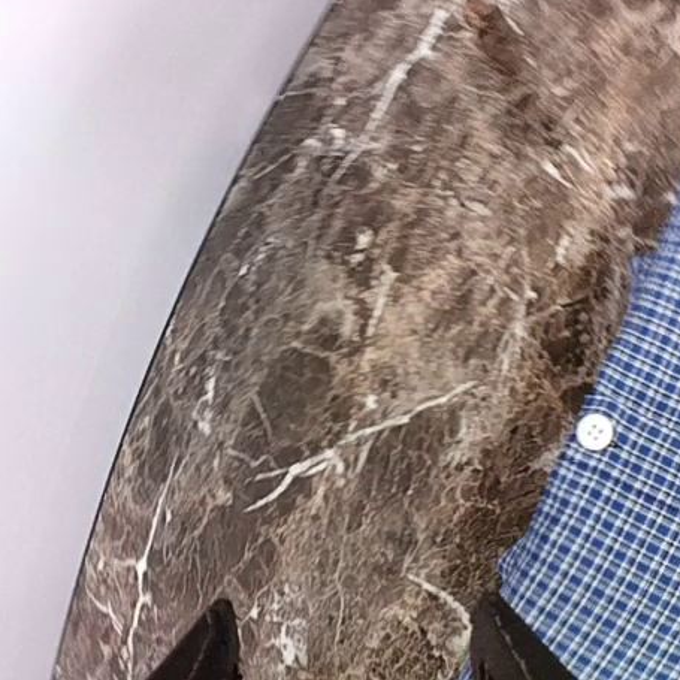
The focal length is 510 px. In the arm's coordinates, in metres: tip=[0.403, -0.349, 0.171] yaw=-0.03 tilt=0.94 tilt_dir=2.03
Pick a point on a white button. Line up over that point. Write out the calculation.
White button: pixel (594, 429)
Where the gripper would land: (540, 564)
Error right in the picture ≈ 0.039 m
Error up in the picture ≈ 0.048 m
Picture right, in the arm's axes = (cos(yaw), sin(yaw)) = (cos(-0.03), sin(-0.03)) = (1.000, -0.030)
Picture up, in the arm's axes = (-sin(yaw), cos(yaw)) = (0.030, 1.000)
Move = error right * picture right + error up * picture up = 0.039 * (1.000, -0.030) + 0.048 * (0.030, 1.000) = (0.040, 0.047) m
Goal = tip + move = (0.403, -0.349) + (0.040, 0.047) = (0.443, -0.302) m
Length of the move = sqrt(0.040^2 + 0.047^2) = 0.062 m
Already lined up (within 0.02 m)? 0.062 >= 0.02, so no
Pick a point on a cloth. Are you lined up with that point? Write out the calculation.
Cloth: pixel (653, 571)
Where the gripper would land: (540, 564)
Error right in the picture ≈ 0.055 m
Error up in the picture ≈ -0.003 m
Picture right, in the arm's axes = (cos(yaw), sin(yaw)) = (cos(-0.03), sin(-0.03)) = (1.000, -0.030)
Picture up, in the arm's axes = (-sin(yaw), cos(yaw)) = (0.030, 1.000)
Move = error right * picture right + error up * picture up = 0.055 * (1.000, -0.030) + (-0.003) * (0.030, 1.000) = (0.055, -0.005) m
Goal = tip + move = (0.403, -0.349) + (0.055, -0.005) = (0.458, -0.354) m
Length of the move = sqrt(0.055^2 + (-0.005)^2) = 0.055 m
Lined up (within 0.02 m)? 0.055 >= 0.02, so no
